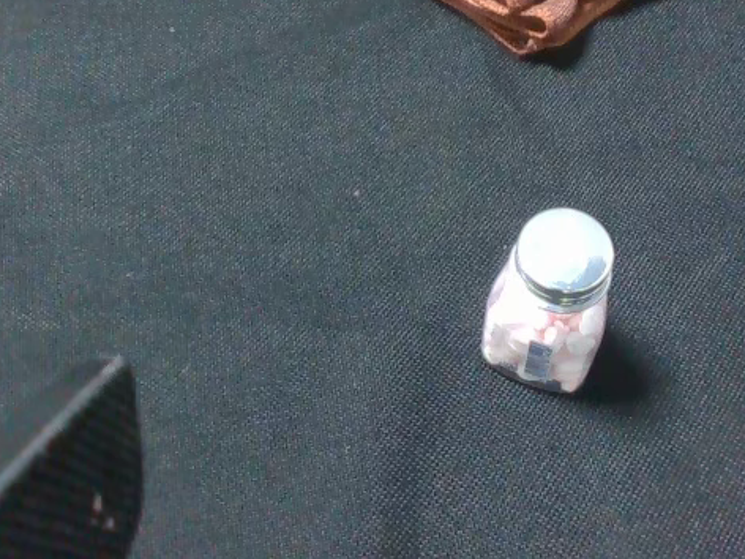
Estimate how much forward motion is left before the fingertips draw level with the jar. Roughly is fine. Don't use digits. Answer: seventeen centimetres
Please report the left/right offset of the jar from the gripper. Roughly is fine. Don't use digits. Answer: right: four centimetres
